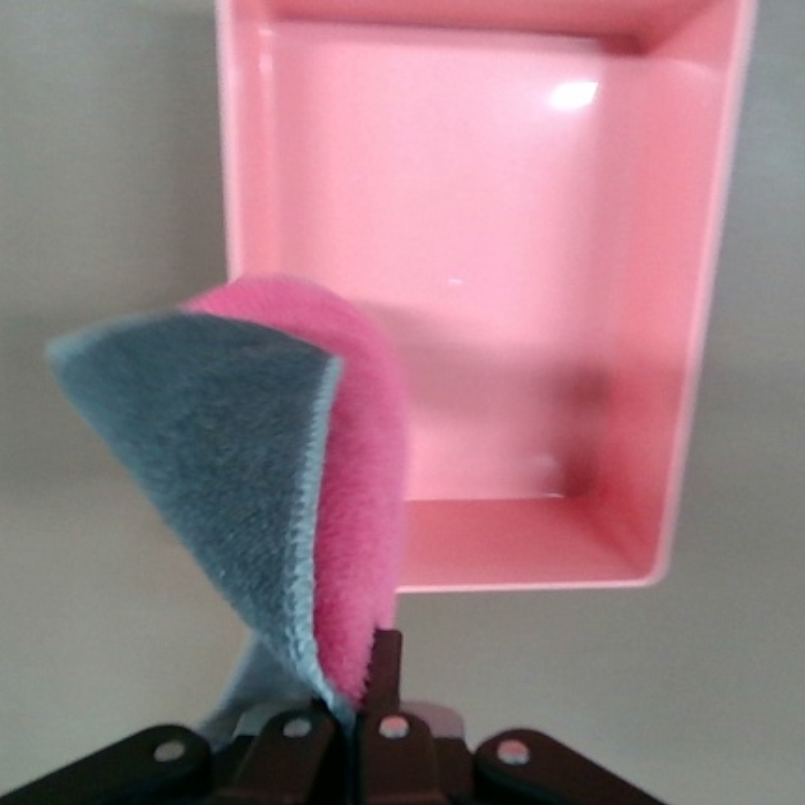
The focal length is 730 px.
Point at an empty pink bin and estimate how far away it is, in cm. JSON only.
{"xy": [505, 237], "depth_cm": 45.1}
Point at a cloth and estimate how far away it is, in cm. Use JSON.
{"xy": [241, 462], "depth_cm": 14.8}
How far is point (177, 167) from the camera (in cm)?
42.2
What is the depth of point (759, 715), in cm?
58.8
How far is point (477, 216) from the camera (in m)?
0.446
